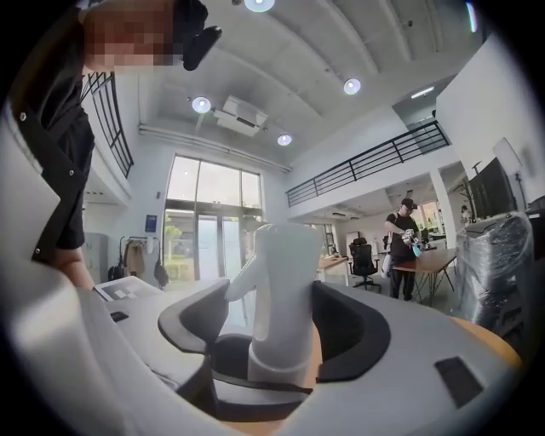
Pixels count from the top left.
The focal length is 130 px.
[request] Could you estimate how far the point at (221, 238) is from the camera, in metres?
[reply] Approx. 5.09 meters.
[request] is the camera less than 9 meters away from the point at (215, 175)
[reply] Yes.
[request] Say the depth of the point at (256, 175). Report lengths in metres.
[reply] Approx. 6.94 meters.
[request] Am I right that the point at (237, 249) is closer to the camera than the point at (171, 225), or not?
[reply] No.
